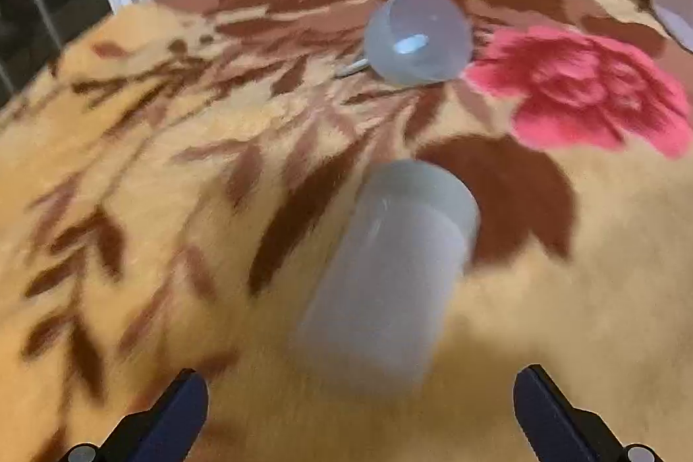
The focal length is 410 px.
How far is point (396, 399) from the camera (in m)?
0.143
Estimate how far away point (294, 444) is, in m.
0.135
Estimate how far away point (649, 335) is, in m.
0.139
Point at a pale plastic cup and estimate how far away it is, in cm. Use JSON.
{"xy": [419, 36], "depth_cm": 20.7}
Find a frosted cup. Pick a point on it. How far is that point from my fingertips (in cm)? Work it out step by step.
Where the fingertips would meet: at (361, 372), depth ≈ 13.1 cm
Frosted cup: at (368, 331), depth ≈ 12.4 cm
Forward = object depth - fingertip depth = 12.4 - 13.1 = -0.7 cm
Right of the fingertips ≈ 0.2 cm
Down from the fingertips ≈ -1.5 cm
Straight-line distance = √(forward² + right² + down²) = √((-0.7)² + 0.2² + (-1.5)²) = 1.7 cm
